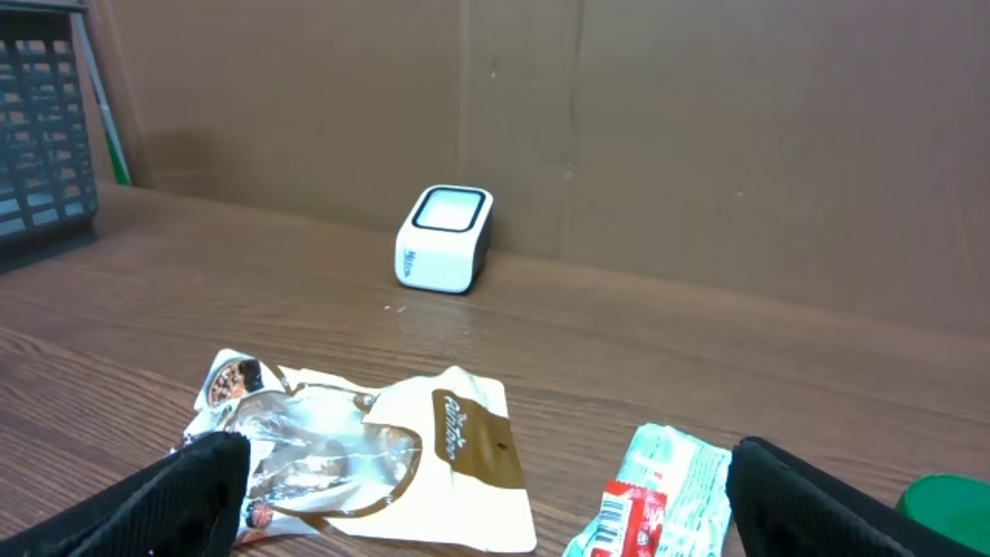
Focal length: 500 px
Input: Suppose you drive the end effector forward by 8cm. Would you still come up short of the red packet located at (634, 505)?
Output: Yep.
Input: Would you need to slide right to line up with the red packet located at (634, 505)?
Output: Yep.
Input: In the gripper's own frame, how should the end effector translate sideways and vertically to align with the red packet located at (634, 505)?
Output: 80mm right / 160mm down.
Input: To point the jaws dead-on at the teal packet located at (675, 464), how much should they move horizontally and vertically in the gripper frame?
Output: 111mm right / 159mm down.
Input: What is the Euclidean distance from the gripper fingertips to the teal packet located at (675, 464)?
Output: 250mm.
